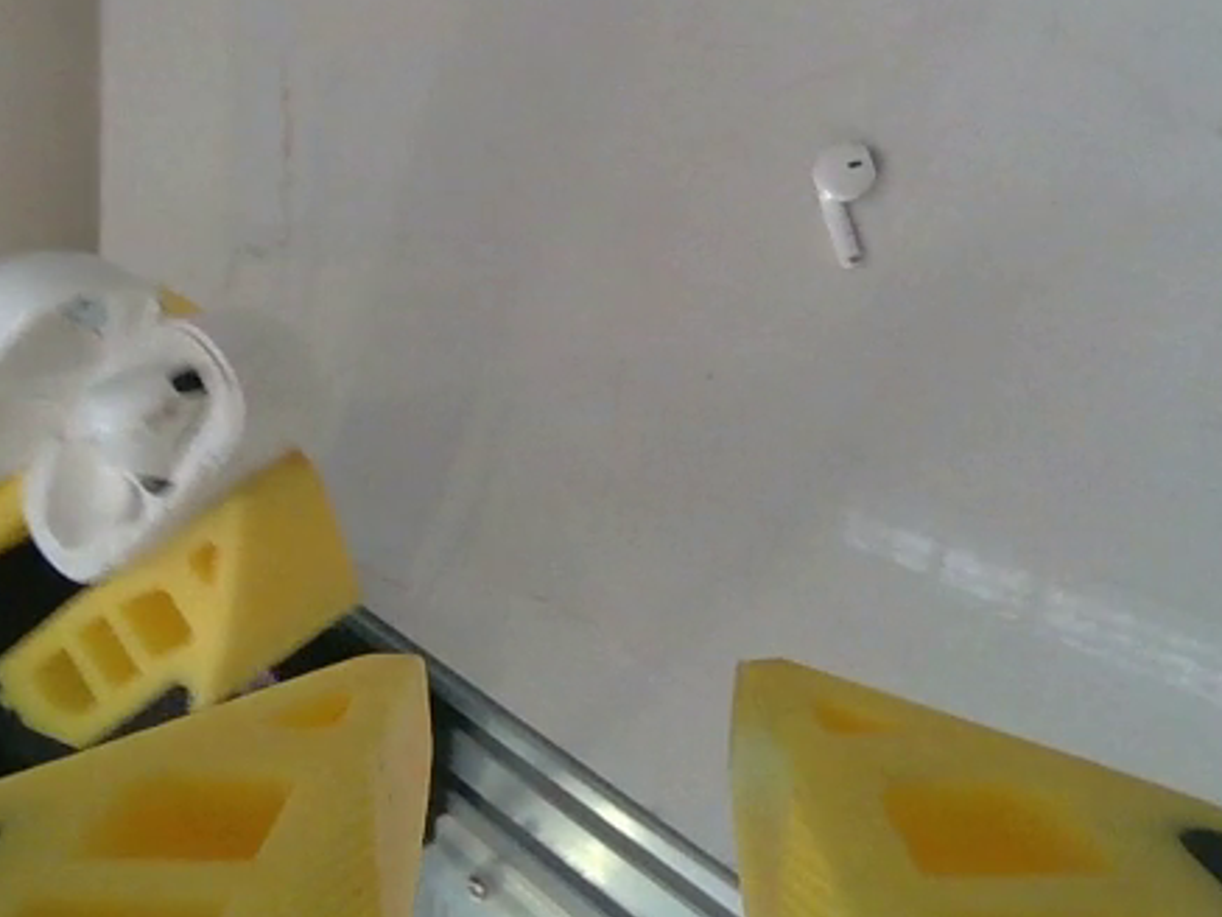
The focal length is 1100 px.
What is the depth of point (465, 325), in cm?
42.1
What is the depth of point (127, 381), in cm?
13.9
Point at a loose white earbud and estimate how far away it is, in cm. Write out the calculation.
Pixel: (843, 197)
Endpoints: (844, 143), (844, 266)
Span in the image = 266 - 143 = 123 px
True span: about 3.3 cm
Distance from the camera = focal length * true span / span in the image = 1100 * 3.3 / 123 = 29.5 cm
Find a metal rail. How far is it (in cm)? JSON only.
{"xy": [571, 800], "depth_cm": 40.7}
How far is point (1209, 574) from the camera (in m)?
0.247
